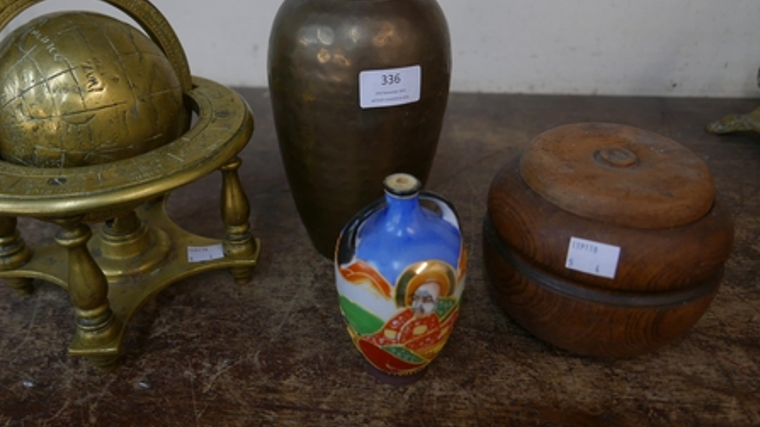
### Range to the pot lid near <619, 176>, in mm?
Estimated at 414 mm.

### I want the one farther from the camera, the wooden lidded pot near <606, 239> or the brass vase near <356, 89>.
The brass vase.

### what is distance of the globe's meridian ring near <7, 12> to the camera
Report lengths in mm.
That's 413 mm.

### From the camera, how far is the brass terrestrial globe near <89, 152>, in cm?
The depth is 42.2 cm.

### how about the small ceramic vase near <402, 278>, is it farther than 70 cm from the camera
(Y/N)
N

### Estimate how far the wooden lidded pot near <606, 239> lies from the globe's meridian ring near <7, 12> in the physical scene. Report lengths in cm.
Somewhere around 33.5 cm.

